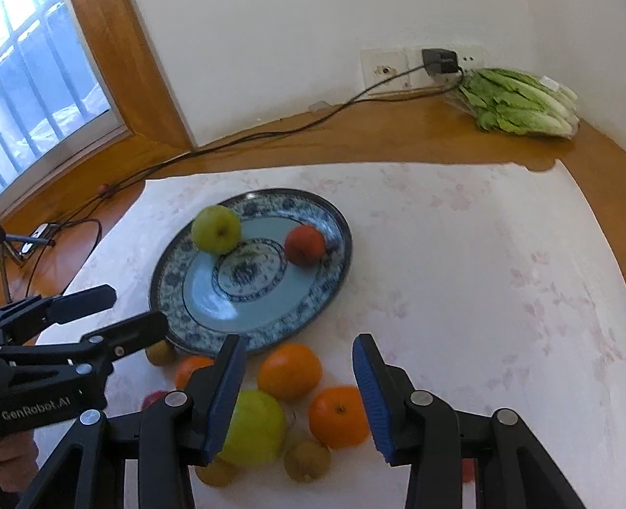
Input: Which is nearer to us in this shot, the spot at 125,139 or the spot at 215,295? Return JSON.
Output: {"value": "spot at 215,295"}
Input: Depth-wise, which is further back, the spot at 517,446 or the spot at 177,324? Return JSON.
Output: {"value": "spot at 177,324"}
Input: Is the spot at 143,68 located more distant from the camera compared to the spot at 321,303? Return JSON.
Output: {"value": true}
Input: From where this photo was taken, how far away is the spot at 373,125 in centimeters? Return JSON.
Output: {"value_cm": 40.9}
